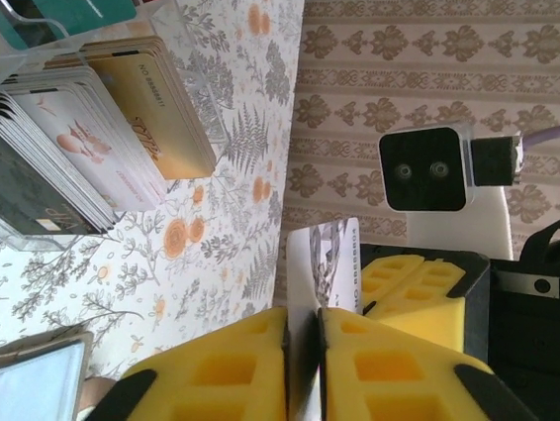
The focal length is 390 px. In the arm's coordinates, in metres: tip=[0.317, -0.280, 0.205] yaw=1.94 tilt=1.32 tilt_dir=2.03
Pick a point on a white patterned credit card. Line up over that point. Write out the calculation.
White patterned credit card: pixel (324, 263)
Where the gripper would land: left of the image
Gap right in the image ≈ 0.007 m
Gap up in the image ≈ 0.013 m
Image right, in the arm's axes = (cos(yaw), sin(yaw)) = (cos(1.94), sin(1.94)) = (-0.361, 0.933)
Image up, in the arm's axes = (-sin(yaw), cos(yaw)) = (-0.933, -0.361)
Move = gap right · image right + gap up · image up = 0.007 · (-0.361, 0.933) + 0.013 · (-0.933, -0.361) = (-0.015, 0.002) m
Goal = tip + move = (0.317, -0.280) + (-0.015, 0.002) = (0.302, -0.278) m
Length of the move = √((-0.015)² + 0.002²) = 0.015 m
Lined up already (within 0.02 m)? 0.015 < 0.02, so yes
